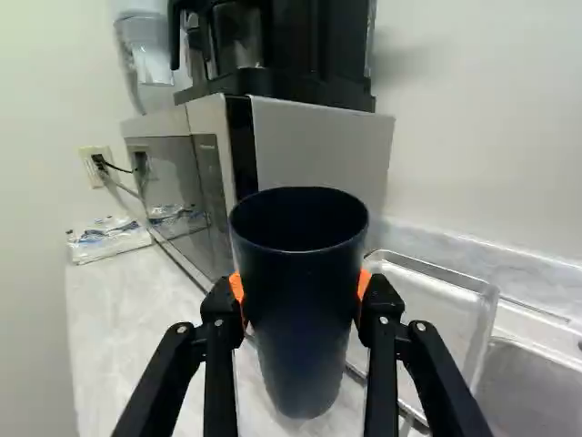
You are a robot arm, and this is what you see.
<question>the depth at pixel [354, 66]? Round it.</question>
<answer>0.33 meters</answer>
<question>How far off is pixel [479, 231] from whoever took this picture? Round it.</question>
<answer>0.44 meters</answer>
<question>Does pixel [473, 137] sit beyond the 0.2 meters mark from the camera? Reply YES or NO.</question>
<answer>YES</answer>
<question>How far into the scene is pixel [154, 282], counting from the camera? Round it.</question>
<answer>0.46 meters</answer>
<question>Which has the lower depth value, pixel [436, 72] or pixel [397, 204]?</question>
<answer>pixel [436, 72]</answer>
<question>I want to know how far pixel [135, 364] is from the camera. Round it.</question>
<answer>0.30 meters</answer>
